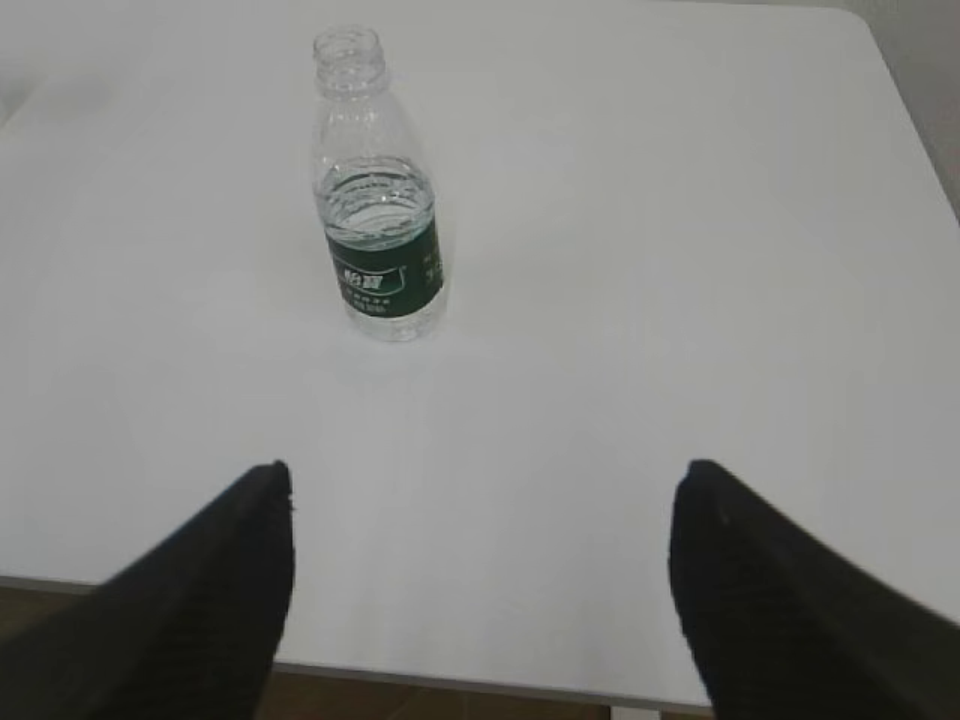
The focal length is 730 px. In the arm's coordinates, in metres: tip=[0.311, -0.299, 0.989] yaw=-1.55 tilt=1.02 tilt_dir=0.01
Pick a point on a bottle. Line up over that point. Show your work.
Bottle: at (371, 183)
Where the gripper would land: (463, 703)
Error right in the picture ≈ -0.043 m
Error up in the picture ≈ 0.209 m
Picture right, in the arm's axes = (cos(yaw), sin(yaw)) = (cos(-1.55), sin(-1.55)) = (0.021, -1.000)
Picture up, in the arm's axes = (-sin(yaw), cos(yaw)) = (1.000, 0.021)
Move = error right * picture right + error up * picture up = -0.043 * (0.021, -1.000) + 0.209 * (1.000, 0.021) = (0.208, 0.047) m
Target = tip + move = (0.311, -0.299) + (0.208, 0.047) = (0.519, -0.252) m
Distance to move = sqrt(0.208^2 + 0.047^2) = 0.213 m
Already lined up (within 0.02 m)? 0.213 >= 0.02, so no
